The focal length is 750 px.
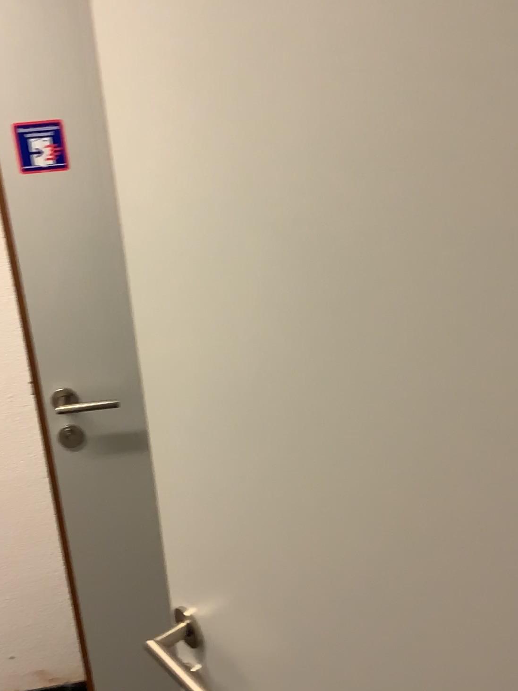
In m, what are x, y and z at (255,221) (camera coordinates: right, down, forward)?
(0.00, -0.10, 0.61)

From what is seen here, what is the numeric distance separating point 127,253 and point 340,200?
0.30 metres

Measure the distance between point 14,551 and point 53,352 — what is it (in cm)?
72

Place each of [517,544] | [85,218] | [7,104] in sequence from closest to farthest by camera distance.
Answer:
[517,544], [7,104], [85,218]

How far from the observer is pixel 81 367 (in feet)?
5.06

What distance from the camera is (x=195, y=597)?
2.87 feet

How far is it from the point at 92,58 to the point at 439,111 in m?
1.06

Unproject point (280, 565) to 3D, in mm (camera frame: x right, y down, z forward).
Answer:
(20, 206, 717)

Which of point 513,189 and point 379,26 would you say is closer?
point 513,189

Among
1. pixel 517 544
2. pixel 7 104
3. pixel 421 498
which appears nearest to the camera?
pixel 517 544

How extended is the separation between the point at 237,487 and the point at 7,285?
1134 millimetres

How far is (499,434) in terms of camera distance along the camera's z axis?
48 cm

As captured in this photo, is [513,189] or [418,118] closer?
[513,189]

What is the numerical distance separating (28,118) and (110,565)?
98 centimetres

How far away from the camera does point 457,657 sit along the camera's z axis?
0.57 m

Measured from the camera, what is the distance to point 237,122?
0.59 meters

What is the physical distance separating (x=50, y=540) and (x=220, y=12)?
5.50 ft

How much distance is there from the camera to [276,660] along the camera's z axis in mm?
778

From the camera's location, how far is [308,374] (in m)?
0.61

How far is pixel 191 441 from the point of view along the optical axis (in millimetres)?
775

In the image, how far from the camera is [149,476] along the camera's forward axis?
1.65 metres

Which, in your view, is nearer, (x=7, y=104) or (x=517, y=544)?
(x=517, y=544)

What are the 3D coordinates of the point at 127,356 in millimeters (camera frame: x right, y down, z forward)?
(-273, 23, 1561)
